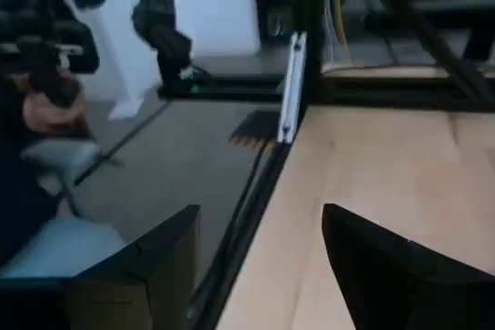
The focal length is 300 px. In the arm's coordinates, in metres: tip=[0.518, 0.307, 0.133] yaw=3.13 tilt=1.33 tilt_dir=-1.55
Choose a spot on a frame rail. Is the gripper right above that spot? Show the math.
Frame rail: at (291, 82)
Spot straight below the gripper: below the picture
Offset right in the picture ~ 0.051 m
Offset up in the picture ~ 0.293 m
Picture right, in the arm's axes = (cos(yaw), sin(yaw)) = (cos(3.13), sin(3.13)) = (-1.000, 0.012)
Picture up, in the arm's axes = (-sin(yaw), cos(yaw)) = (-0.012, -1.000)
Move = offset right * picture right + offset up * picture up = 0.051 * (-1.000, 0.012) + 0.293 * (-0.012, -1.000) = (-0.055, -0.292) m
Target = tip + move = (0.518, 0.307) + (-0.055, -0.292) = (0.463, 0.015) m
Length of the move = sqrt((-0.055)**2 + (-0.292)**2) = 0.297 m
Lined up (within 0.02 m)? 0.297 >= 0.02, so no
